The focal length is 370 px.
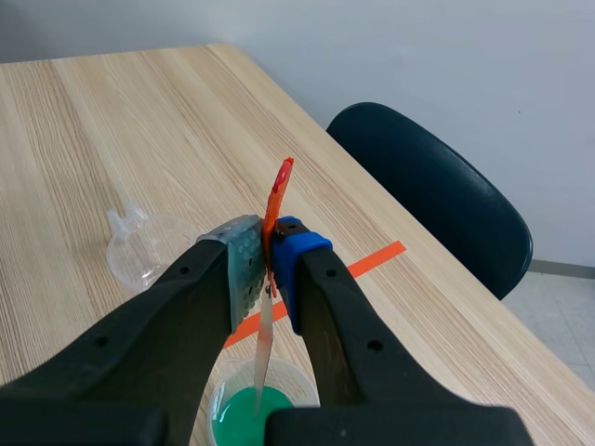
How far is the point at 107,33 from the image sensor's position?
32.91 inches

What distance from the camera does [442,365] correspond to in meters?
0.438

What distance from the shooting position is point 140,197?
517 mm

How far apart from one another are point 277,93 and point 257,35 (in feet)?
0.623

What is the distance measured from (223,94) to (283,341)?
20.24 inches

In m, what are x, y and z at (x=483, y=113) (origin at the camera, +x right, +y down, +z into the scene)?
(0.494, -0.294, 0.989)

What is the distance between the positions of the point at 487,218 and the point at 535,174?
0.751 m

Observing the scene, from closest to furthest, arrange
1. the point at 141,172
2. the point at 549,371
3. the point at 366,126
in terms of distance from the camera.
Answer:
the point at 549,371 < the point at 141,172 < the point at 366,126

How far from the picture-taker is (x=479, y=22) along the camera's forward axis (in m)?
0.814

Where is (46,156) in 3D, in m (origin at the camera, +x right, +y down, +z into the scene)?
(-0.381, -0.096, 0.532)

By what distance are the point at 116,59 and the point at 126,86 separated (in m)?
0.105

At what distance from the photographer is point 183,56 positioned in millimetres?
789

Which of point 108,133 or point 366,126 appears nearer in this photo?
point 108,133

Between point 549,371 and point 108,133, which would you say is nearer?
point 549,371

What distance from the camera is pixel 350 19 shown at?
0.817 metres

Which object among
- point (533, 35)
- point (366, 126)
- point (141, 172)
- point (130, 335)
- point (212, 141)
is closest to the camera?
point (130, 335)

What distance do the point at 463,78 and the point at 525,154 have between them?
357 millimetres

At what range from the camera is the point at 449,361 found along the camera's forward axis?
0.443m

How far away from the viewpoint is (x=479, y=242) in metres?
0.563

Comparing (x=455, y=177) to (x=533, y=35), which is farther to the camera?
(x=533, y=35)

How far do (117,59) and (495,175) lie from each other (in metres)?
1.088

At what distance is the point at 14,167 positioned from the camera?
19.98 inches

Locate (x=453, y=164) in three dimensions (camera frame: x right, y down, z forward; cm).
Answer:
(24.9, -9.3, 60.3)
